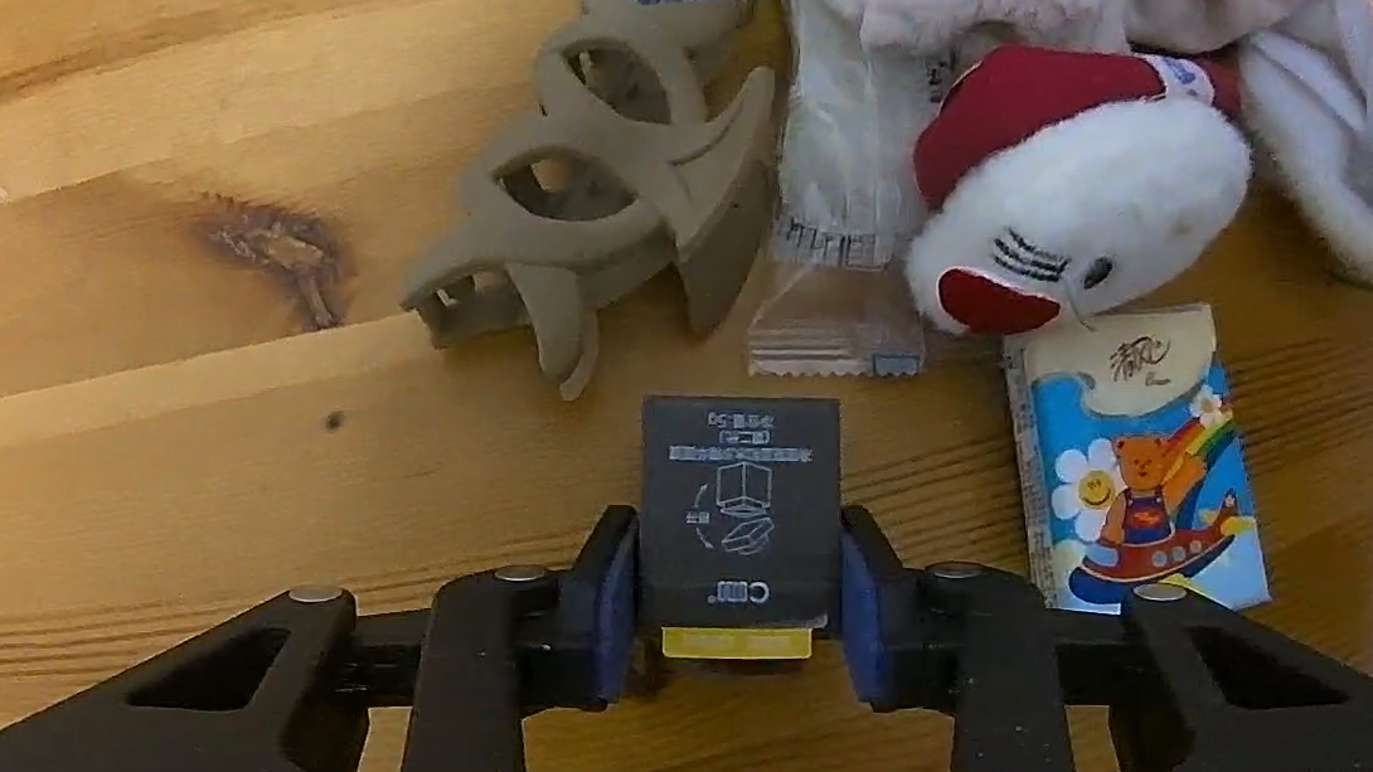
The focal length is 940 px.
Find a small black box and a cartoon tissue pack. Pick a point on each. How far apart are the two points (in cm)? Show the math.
Small black box: at (740, 501), depth ≈ 13.6 cm
Cartoon tissue pack: at (1134, 464), depth ≈ 16.6 cm
Difference across the image ≈ 7.6 cm
Depth difference = 16.6 - 13.6 = 3.0 cm
Distance = √(difference across the image² + depth difference²) = √(7.6² + 3.0²) = 8.2 cm
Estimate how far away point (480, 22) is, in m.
0.20
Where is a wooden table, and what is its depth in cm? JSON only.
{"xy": [51, 187], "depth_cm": 18.2}
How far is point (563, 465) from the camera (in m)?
0.18
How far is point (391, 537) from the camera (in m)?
0.17
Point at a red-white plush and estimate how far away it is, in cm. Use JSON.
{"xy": [1071, 199], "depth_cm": 14.6}
